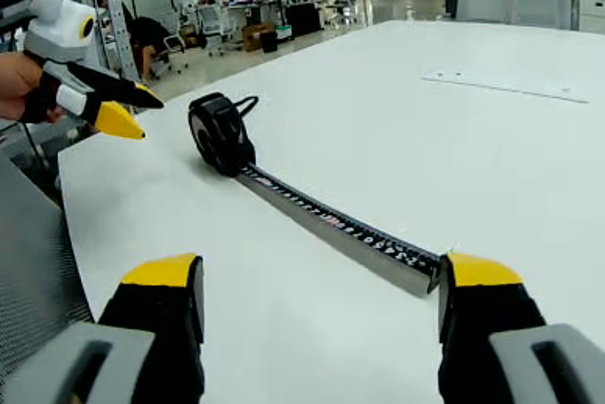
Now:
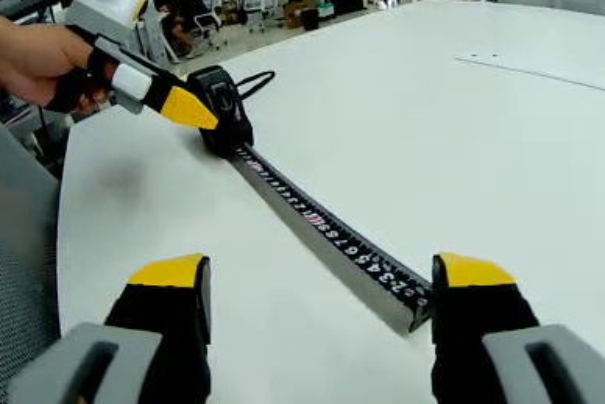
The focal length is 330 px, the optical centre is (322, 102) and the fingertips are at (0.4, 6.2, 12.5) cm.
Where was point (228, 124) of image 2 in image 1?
[233, 146]
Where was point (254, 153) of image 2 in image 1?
[260, 171]
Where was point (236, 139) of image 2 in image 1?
[240, 159]
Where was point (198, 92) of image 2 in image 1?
[204, 118]
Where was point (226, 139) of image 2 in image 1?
[232, 159]
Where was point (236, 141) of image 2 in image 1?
[241, 160]
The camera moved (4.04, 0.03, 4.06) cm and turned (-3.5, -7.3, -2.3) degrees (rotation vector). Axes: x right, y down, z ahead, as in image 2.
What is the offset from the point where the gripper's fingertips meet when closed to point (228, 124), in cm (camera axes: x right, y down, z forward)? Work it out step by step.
Same point in image 1: (233, 146)
Lens distortion: small
Corrected for the turn = (233, 146) rotated by (3.5, 7.3, 2.3) degrees = (276, 122)
Shift in x = 276 − 228 = 48 px
Pixels from centre = 276 − 322 = -46 px
Depth = (focal length × move right − pixels from centre × move ahead) ÷ shift = (330 × 4.04 − (-46) × 4.06) ÷ 48 = (1333.2 − (-186.76)) ÷ 48 = 1519.96 ÷ 48 = 31.7 cm
Right of the camera ≈ -9.3 cm
Down from the camera ≈ 2.1 cm
Offset = (right, down, depth) − fingertips = (-9.3, 2.1, 31.7) − (0.4, 6.2, 12.5) = (-9.7, -4.1, 19.2) cm
Between the fingers? no
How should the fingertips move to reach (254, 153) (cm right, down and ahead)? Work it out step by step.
Same point in image 1: (260, 171)
Lens distortion: small
Corrected for the turn = (260, 171) rotated by (3.5, 7.3, 2.3) degrees = (301, 148)
Shift in x = 301 − 254 = 47 px
Pixels from centre = 301 − 322 = -21 px
Depth = (focal length × move right − pixels from centre × move ahead) ÷ shift = (330 × 4.04 − (-21) × 4.06) ÷ 47 = (1333.2 − (-85.26)) ÷ 47 = 1418.46 ÷ 47 = 30.2 cm
Right of the camera ≈ -6.4 cm
Down from the camera ≈ 4.7 cm
Offset = (right, down, depth) − fingertips = (-6.4, 4.7, 30.2) − (0.4, 6.2, 12.5) = (-6.8, -1.5, 17.7) cm
Between the fingers? no
